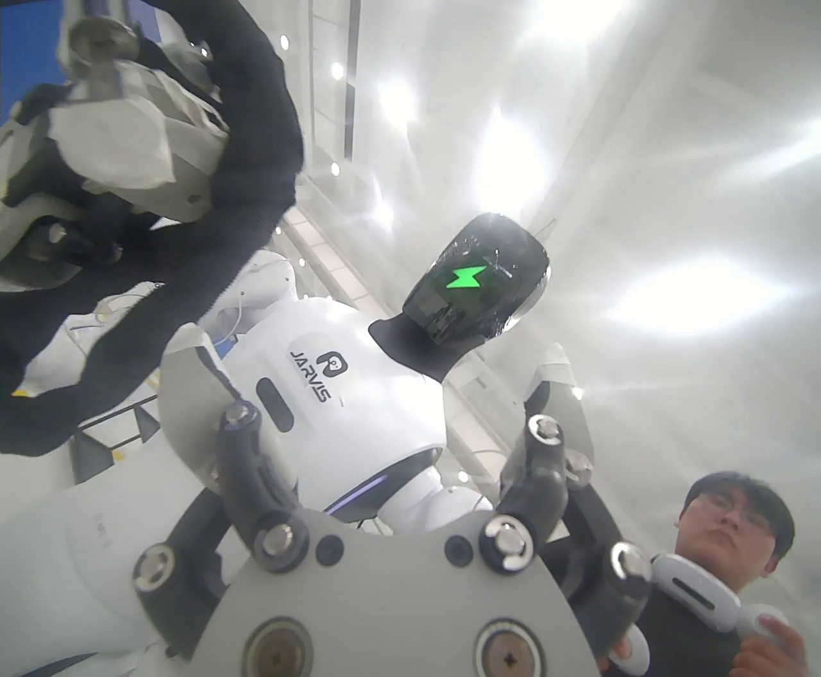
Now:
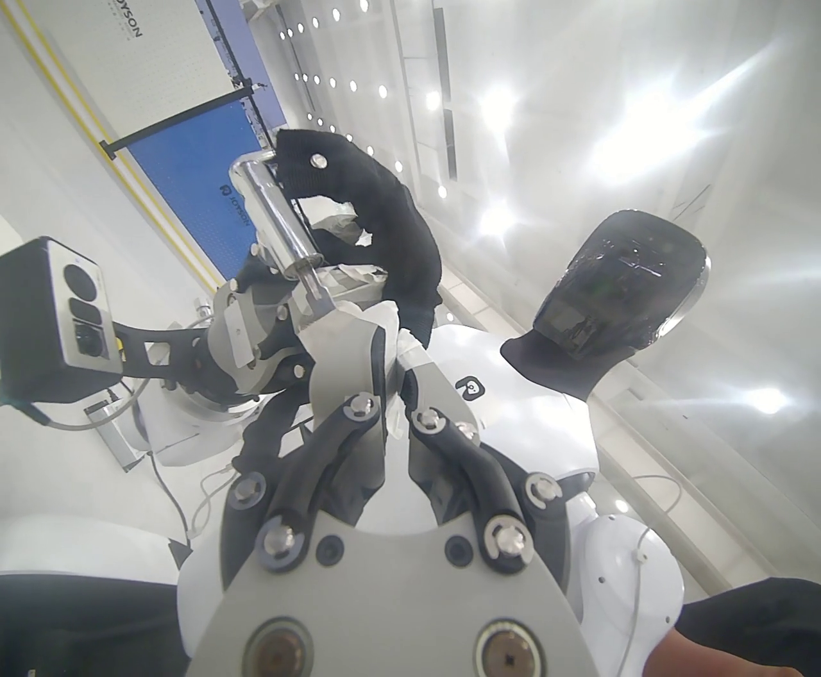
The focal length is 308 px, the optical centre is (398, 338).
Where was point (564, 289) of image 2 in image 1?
[433, 277]
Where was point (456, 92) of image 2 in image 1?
[360, 71]
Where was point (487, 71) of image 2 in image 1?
[395, 60]
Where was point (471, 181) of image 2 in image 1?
[364, 166]
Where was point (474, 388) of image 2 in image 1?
[337, 364]
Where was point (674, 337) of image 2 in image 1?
[513, 336]
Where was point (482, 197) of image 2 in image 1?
[373, 185]
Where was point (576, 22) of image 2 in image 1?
[481, 41]
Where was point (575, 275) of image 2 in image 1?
[443, 265]
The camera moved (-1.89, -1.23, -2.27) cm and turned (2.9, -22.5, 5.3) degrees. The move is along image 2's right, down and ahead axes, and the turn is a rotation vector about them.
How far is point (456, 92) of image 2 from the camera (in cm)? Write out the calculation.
In image 1: (360, 71)
Lens distortion: too large to triangulate
Depth by eye ≈ 485.7 cm
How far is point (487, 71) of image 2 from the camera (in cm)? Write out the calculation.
In image 1: (395, 60)
Lens distortion: too large to triangulate
Depth by eye ≈ 429.1 cm
